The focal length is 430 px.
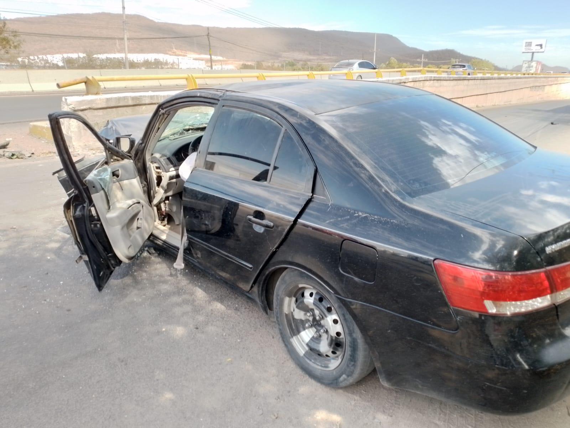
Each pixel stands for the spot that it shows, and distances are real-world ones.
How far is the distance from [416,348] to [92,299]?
2809 millimetres

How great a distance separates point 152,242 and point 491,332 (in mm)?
3100

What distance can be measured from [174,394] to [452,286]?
1.75m

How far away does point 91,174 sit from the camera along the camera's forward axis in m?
3.29

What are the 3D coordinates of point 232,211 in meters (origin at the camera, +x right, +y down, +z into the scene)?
(-0.35, -0.02, 2.86)

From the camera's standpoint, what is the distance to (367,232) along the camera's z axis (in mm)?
2068

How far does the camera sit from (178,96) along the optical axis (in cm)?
346

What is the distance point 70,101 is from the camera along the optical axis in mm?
8852

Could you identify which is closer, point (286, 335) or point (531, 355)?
point (531, 355)

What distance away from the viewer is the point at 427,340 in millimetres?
1914

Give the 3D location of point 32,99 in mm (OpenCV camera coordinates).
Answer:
(-11502, -5196, 19484)

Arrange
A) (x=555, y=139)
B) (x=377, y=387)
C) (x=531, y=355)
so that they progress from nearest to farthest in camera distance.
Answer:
(x=531, y=355), (x=377, y=387), (x=555, y=139)

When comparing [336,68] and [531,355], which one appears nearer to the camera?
[531,355]

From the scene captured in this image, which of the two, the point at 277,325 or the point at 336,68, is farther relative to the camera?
the point at 336,68

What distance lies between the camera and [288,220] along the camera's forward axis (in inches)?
96.0

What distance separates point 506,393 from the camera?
1.81 m

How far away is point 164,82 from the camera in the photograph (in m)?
27.9

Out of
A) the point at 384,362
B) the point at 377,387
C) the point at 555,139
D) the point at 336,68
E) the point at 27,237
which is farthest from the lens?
the point at 336,68

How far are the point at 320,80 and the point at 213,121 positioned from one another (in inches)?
43.0

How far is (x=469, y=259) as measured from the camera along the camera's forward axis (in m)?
1.78

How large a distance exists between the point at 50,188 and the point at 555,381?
7114 mm

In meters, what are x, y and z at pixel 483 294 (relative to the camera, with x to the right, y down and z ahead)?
(0.81, 0.33, 1.75)

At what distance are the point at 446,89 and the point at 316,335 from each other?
15664 millimetres
